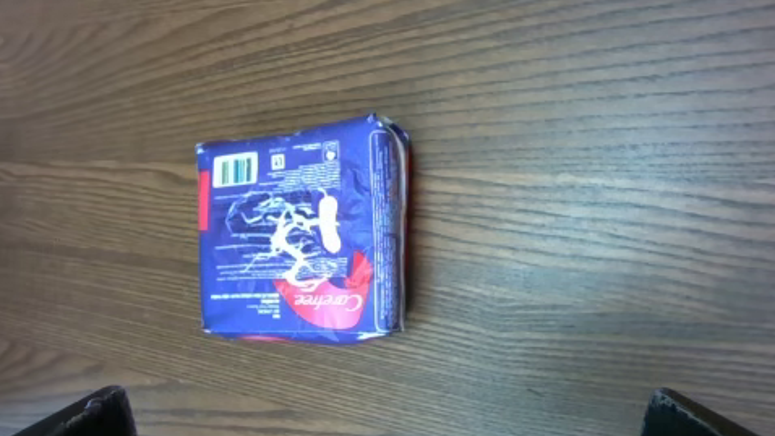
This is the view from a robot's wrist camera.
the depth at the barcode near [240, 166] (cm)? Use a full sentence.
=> The z-distance from the camera to the barcode near [240, 166] is 31.3 cm.
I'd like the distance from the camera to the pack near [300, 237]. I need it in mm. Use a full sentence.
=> The pack near [300, 237] has a depth from the camera of 292 mm.
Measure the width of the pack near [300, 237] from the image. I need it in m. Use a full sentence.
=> The true width of the pack near [300, 237] is 0.129 m.
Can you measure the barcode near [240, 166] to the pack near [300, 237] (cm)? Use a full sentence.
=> The straight-line distance between the barcode near [240, 166] and the pack near [300, 237] is 6.1 cm.
